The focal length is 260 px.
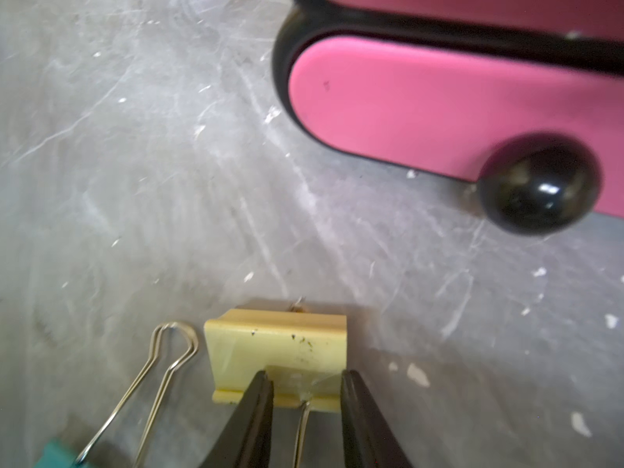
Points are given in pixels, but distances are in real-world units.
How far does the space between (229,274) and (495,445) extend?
0.117 m

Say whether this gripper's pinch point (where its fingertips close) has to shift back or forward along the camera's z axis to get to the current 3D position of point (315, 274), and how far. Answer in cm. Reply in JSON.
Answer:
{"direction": "forward", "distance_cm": 2.1}

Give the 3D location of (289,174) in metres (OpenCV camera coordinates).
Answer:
(-0.012, -0.028, 0.133)

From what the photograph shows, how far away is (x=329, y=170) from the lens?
132 millimetres

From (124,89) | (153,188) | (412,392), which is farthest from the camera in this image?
(124,89)

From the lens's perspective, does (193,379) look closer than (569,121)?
No

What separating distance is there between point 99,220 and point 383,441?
0.155 metres

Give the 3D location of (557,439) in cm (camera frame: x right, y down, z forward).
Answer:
(8.4, 6.6, 9.3)

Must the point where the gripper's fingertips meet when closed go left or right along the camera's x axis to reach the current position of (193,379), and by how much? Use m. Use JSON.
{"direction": "left", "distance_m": 0.046}

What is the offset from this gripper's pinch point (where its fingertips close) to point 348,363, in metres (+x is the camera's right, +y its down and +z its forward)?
(0.018, -0.003, 0.010)

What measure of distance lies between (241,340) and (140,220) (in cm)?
8.5

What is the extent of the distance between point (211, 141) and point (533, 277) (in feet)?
0.529

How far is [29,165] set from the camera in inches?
5.83

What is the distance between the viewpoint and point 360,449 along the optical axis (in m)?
0.068

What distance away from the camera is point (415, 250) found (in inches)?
4.59

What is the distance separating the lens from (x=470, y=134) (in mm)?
91

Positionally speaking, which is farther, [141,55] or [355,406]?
[141,55]

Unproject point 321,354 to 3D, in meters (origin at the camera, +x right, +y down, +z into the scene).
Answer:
(0.003, 0.038, 0.090)

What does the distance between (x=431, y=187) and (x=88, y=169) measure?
7.24 inches

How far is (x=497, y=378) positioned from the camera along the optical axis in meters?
0.100

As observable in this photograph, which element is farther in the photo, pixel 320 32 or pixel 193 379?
pixel 193 379

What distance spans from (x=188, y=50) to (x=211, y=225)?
0.116 meters

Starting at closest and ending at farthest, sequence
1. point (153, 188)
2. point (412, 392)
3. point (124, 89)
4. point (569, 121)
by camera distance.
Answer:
1. point (569, 121)
2. point (412, 392)
3. point (153, 188)
4. point (124, 89)

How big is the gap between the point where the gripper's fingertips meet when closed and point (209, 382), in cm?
4.1

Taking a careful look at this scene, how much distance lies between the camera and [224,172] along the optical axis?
0.136 m

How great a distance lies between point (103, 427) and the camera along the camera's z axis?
102mm

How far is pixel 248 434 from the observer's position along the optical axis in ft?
0.222
